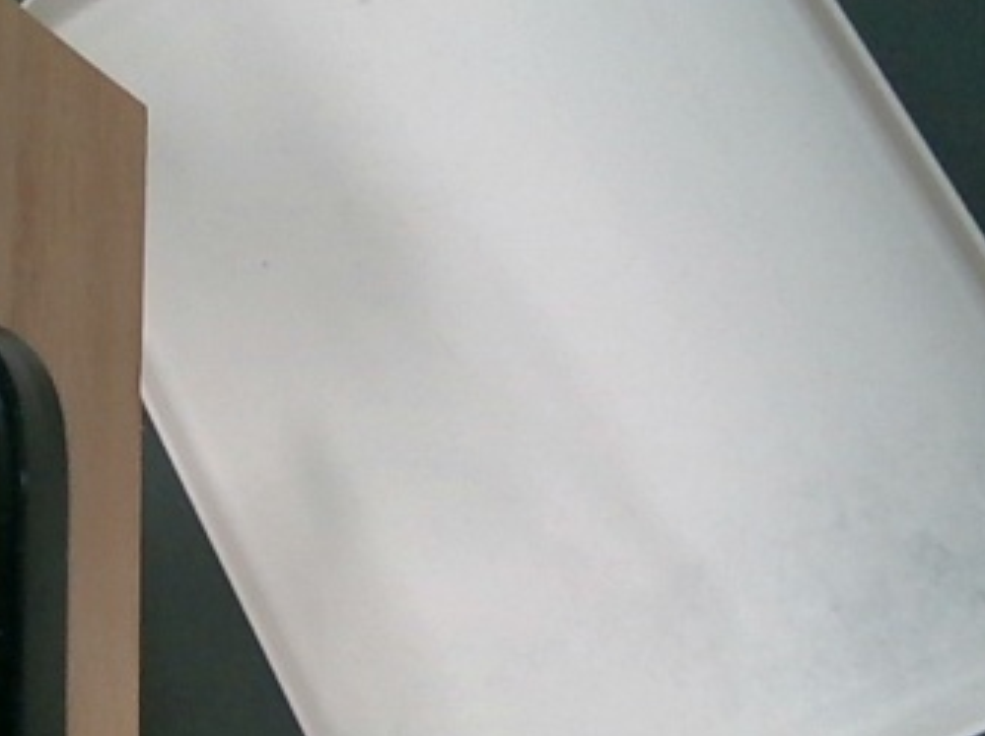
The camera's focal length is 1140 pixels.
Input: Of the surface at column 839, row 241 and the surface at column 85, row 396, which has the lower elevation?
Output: The surface at column 839, row 241 is lower.
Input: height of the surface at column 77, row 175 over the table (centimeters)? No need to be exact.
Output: It's 19 cm up.
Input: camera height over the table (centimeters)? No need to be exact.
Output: The camera is at 39 cm.
